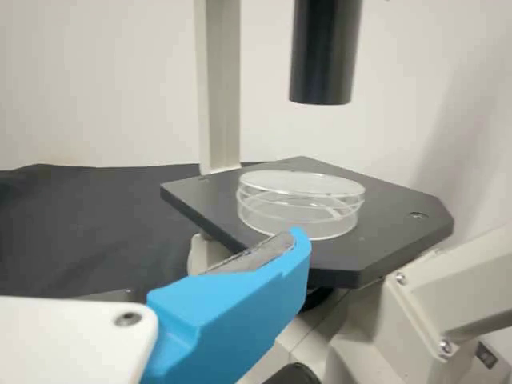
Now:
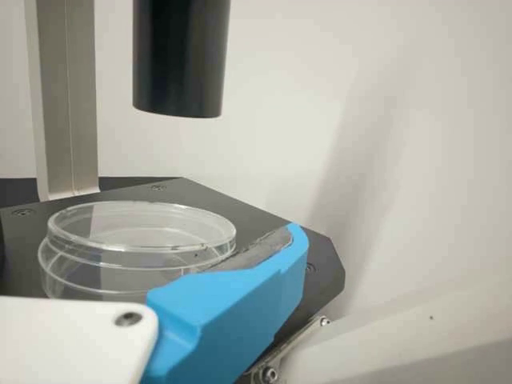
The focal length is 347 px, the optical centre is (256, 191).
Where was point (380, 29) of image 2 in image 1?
[477, 36]
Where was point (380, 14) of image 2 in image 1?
[476, 23]
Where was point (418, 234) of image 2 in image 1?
out of view
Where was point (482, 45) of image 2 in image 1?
out of view
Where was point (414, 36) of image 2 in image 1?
[509, 39]
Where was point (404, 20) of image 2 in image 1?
[499, 27]
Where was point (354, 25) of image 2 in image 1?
[451, 34]
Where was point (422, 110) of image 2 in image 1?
out of view
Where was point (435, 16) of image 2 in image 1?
out of view
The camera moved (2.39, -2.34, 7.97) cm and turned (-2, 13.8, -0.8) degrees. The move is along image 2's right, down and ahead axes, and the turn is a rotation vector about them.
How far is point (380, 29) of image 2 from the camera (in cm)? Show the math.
Match in image 1: (477, 36)
Lens distortion: small
With the camera's turn undone = (477, 36) rotated by (2, -13.8, 0.8) degrees = (378, 42)
Disparity in y = 42 - 29 = 13 px
Pixels from centre = 42 - 191 = -149 px
Depth = (focal length * move down - pixels from centre * move ahead) / disparity = (347 * (-2.34) - (-149) * 7.97) / 13 = (-811.98 - (-1187.53)) / 13 = 375.55 / 13 = 28.9 cm
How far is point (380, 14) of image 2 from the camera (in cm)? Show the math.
Match in image 1: (476, 23)
Lens distortion: small
With the camera's turn undone = (476, 23) rotated by (2, -13.8, 0.8) degrees = (377, 30)
Disparity in y = 30 - 14 = 16 px
Pixels from centre = 30 - 191 = -161 px
Depth = (focal length * move down - pixels from centre * move ahead) / disparity = (347 * (-2.34) - (-161) * 7.97) / 16 = (-811.98 - (-1283.17)) / 16 = 471.19 / 16 = 29.4 cm
